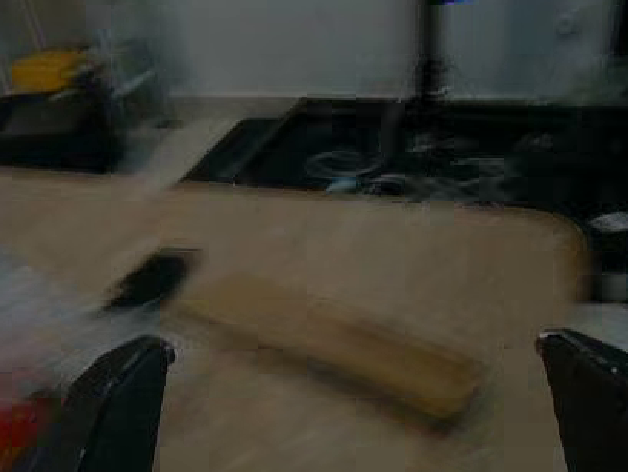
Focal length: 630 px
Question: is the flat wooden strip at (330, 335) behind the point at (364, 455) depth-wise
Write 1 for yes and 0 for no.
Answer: 1

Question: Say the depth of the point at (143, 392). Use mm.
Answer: 94 mm.

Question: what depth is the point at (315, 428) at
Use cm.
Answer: It's about 25 cm away.

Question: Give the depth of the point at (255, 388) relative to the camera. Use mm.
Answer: Looks like 274 mm.

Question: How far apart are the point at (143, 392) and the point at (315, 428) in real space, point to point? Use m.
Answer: The distance is about 0.17 m.

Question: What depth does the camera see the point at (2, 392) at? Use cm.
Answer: It's about 24 cm away.

